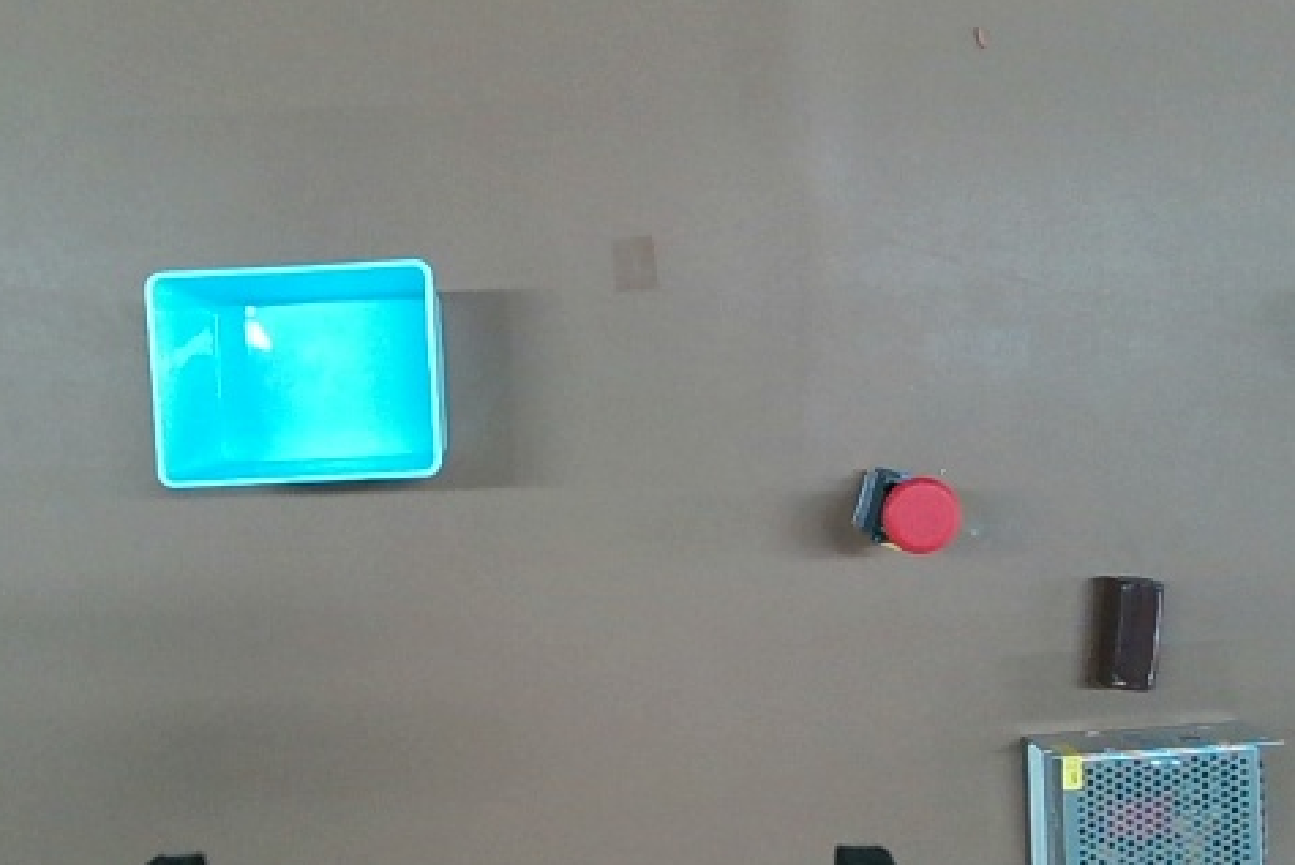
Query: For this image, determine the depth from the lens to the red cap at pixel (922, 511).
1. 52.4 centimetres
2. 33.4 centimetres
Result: 1
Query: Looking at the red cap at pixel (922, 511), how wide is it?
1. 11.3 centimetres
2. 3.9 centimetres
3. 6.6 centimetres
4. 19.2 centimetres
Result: 2
